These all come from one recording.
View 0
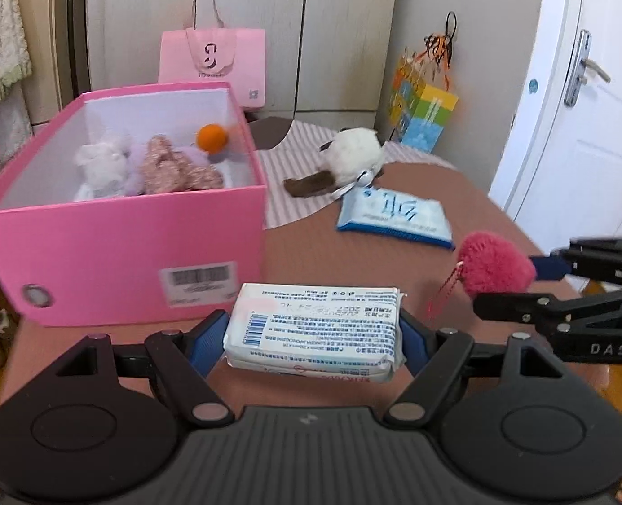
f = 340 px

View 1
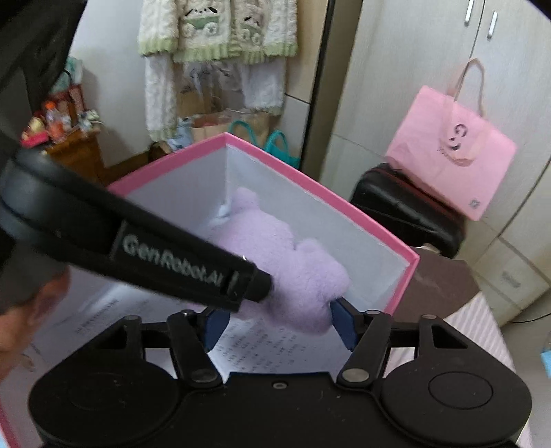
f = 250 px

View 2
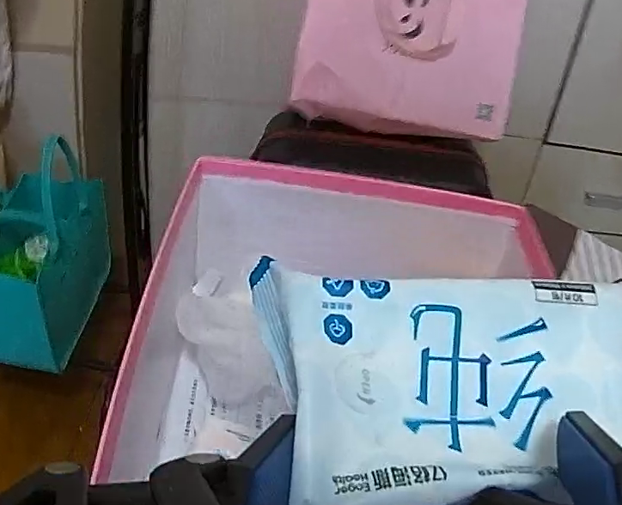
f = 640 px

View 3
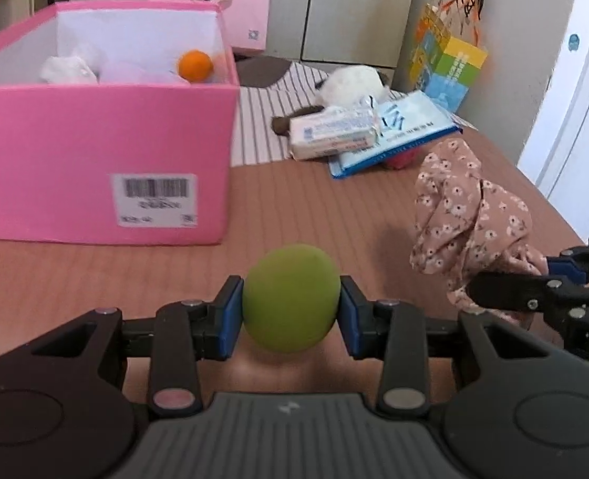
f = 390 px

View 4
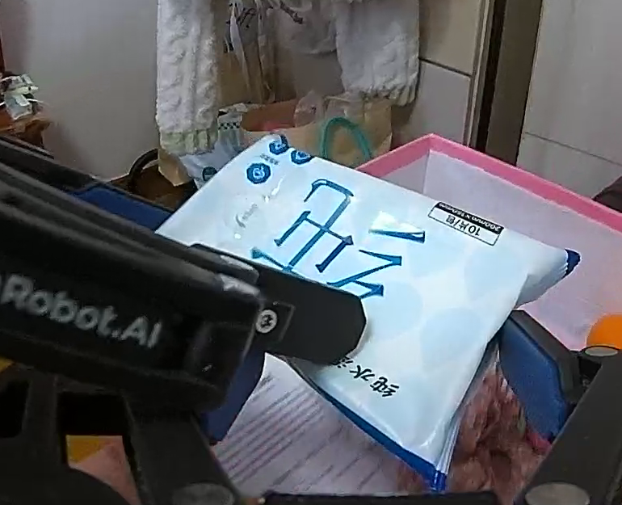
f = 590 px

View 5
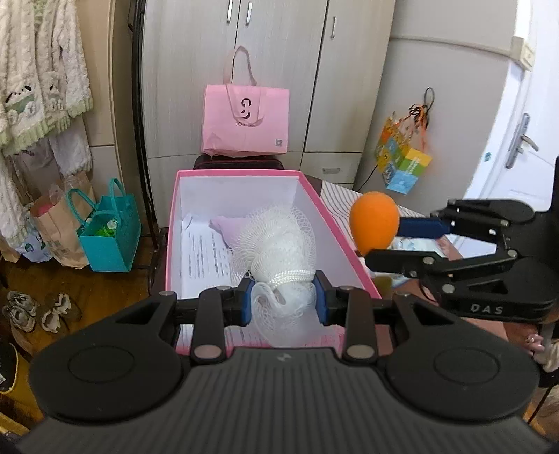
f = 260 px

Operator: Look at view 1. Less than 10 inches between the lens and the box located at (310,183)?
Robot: Yes
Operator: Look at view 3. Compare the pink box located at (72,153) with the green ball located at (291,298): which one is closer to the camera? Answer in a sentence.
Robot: Between the green ball located at (291,298) and the pink box located at (72,153), the nearer to the camera turns out to be the green ball.
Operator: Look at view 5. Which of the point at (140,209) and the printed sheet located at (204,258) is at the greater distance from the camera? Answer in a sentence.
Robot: Looking at the point at (140,209) and the printed sheet located at (204,258), the one further back is the point at (140,209).
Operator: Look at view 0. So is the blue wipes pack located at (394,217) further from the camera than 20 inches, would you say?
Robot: No
